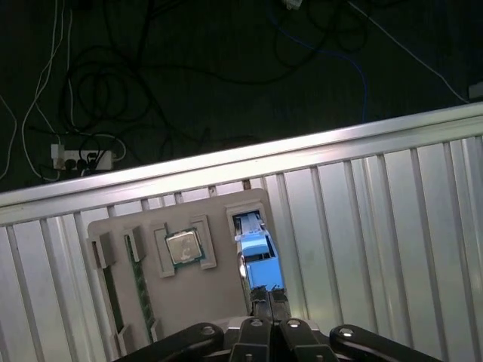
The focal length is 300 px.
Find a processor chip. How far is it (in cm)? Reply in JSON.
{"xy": [183, 243], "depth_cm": 32.6}
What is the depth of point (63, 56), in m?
1.130
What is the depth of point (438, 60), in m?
1.154
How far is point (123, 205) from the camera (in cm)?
34.1
